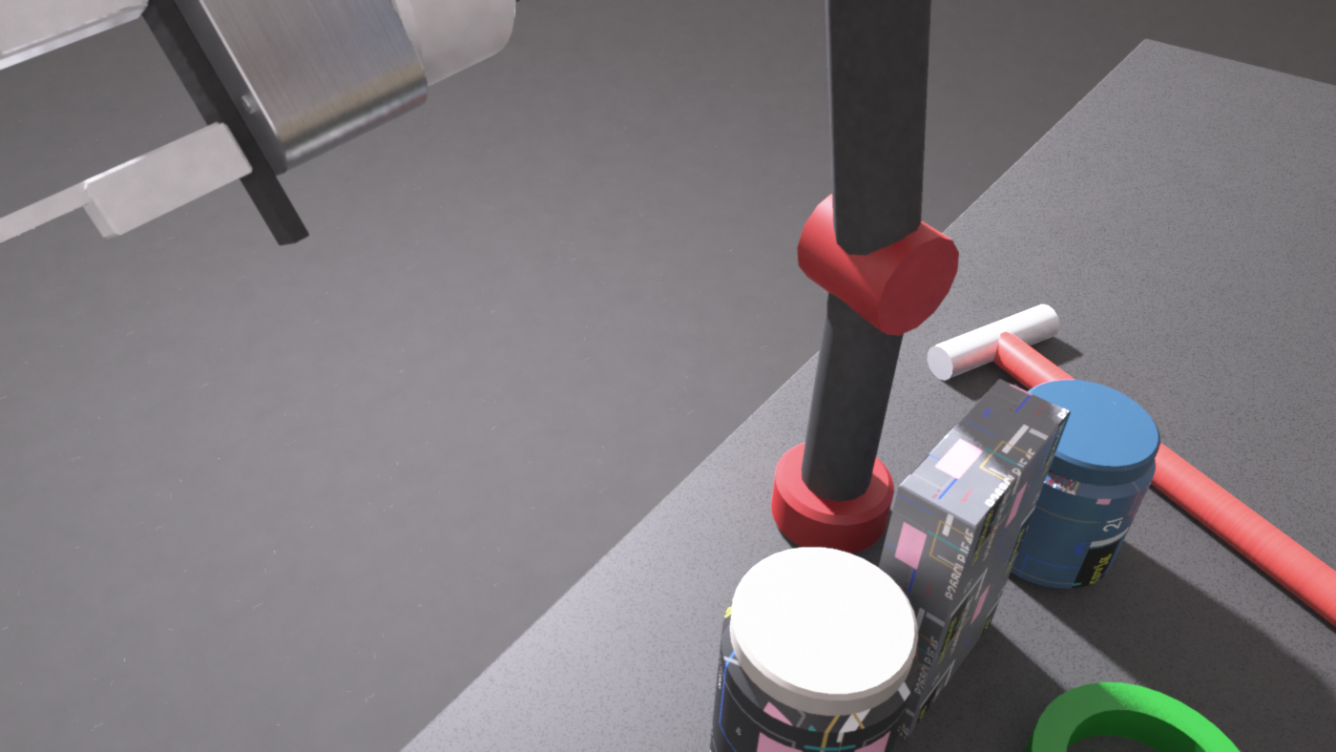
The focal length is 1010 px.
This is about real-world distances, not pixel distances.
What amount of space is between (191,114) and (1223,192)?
8.612 feet

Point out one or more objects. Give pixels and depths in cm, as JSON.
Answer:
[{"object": "box", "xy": [967, 528], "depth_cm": 42.3}]

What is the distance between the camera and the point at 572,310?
2.12m

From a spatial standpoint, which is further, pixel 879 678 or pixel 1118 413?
pixel 1118 413

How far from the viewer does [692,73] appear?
3.08 metres

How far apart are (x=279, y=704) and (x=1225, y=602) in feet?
4.00

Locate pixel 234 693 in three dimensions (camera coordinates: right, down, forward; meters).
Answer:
(-0.603, 0.441, 1.405)

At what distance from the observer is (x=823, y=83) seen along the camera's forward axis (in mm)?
3044

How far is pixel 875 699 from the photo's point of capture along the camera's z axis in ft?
1.36

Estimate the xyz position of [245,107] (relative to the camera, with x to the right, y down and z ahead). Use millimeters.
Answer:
(-121, -77, 290)

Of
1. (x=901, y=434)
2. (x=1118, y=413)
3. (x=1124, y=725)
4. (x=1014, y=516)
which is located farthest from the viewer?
(x=901, y=434)

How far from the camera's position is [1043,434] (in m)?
0.47

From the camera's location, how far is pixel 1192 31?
11.375ft

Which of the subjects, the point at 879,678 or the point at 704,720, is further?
the point at 704,720

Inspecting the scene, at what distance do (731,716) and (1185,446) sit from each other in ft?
1.41

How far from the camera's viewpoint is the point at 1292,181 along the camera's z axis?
1007mm

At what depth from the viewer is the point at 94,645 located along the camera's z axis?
1458mm

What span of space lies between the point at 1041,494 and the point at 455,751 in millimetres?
343
